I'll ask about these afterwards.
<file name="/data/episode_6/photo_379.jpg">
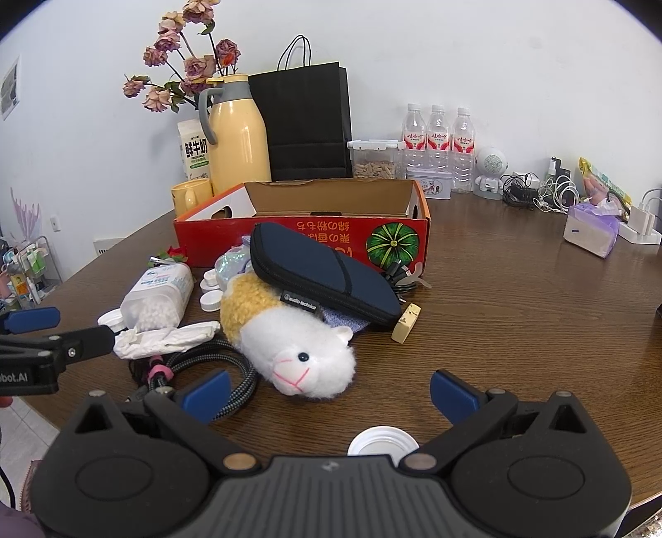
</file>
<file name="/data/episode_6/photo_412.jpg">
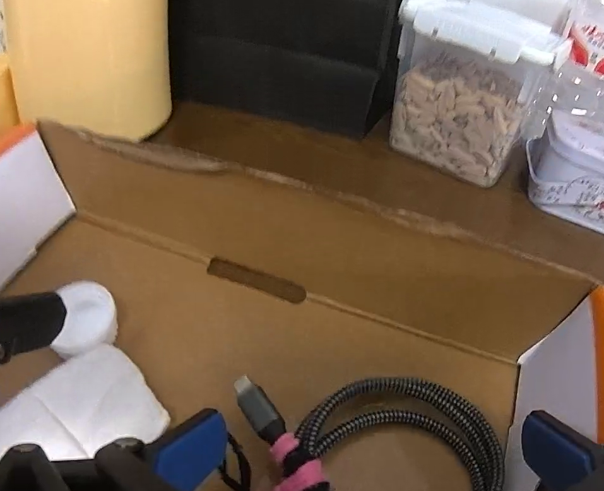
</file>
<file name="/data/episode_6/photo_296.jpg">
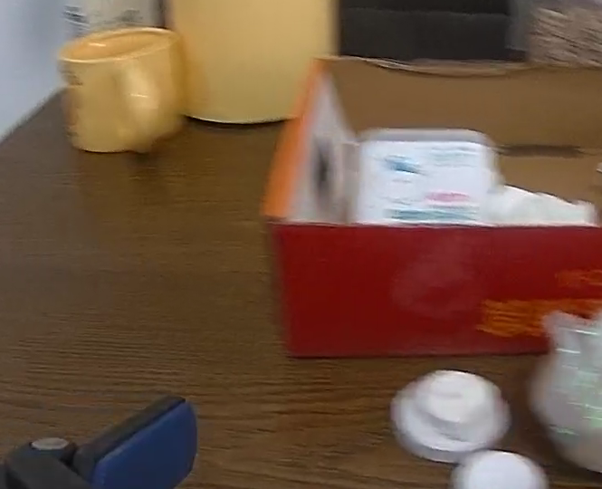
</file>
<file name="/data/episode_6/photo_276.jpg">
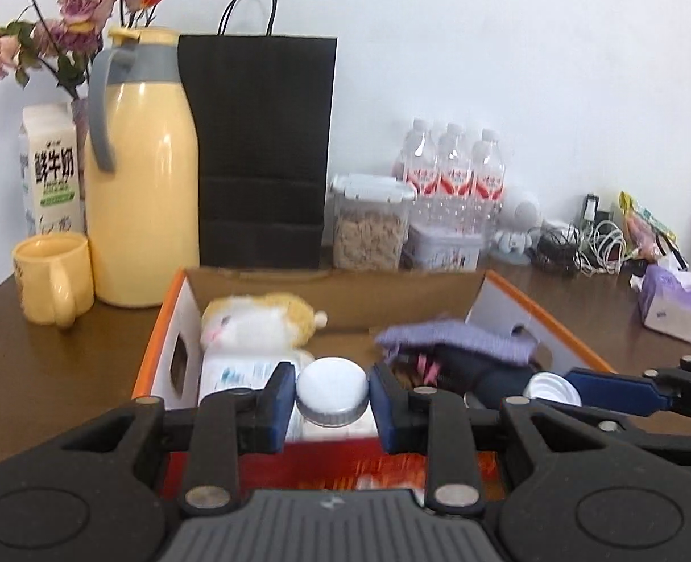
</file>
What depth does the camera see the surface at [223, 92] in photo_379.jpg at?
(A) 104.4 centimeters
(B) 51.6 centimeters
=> B
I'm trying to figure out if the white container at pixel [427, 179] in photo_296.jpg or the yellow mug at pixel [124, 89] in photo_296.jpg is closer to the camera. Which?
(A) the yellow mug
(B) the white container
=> B
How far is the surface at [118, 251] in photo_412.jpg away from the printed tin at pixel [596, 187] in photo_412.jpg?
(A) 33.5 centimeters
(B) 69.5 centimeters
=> A
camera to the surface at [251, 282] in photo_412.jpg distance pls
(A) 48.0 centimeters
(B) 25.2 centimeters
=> B
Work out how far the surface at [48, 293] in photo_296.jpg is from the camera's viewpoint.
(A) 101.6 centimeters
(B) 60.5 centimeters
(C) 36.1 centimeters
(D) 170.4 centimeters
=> C
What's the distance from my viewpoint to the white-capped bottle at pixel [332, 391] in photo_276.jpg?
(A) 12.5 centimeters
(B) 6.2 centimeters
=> A
